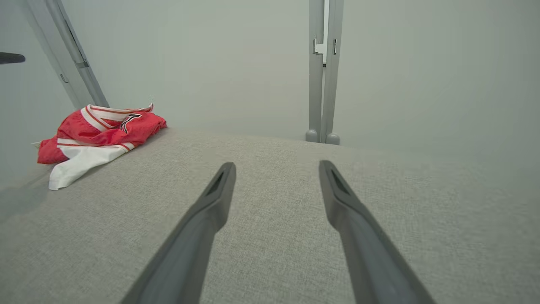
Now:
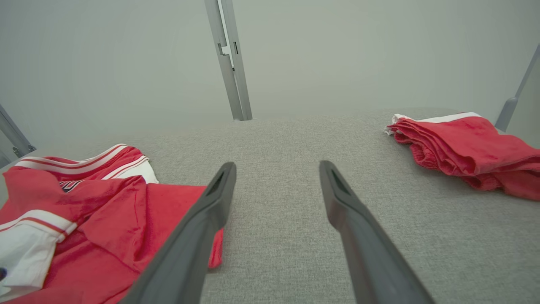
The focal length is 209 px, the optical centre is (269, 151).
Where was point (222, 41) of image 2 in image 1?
[318, 37]
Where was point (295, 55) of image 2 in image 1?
[412, 65]
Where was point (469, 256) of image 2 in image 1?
out of view
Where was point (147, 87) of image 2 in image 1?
[224, 80]
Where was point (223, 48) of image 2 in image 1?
[318, 45]
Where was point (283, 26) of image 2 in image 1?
[406, 26]
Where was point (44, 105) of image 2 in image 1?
[128, 83]
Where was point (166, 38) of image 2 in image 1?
[254, 29]
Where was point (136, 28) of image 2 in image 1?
[226, 15]
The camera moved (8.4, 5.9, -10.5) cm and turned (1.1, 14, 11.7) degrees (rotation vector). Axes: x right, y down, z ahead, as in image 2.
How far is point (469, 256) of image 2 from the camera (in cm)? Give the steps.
Same point in image 1: out of view, so can't triangulate
Estimated depth ≈ 17.0 cm
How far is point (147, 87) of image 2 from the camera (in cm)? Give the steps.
Same point in image 1: (224, 80)
Lens distortion: small
Without the rotation = (224, 80) rotated by (-1.1, -14, -11.7) degrees = (152, 95)
Parallax in y = 95 - 87 = 8 px, too small to triangulate
Estimated depth ≈ 75.1 cm
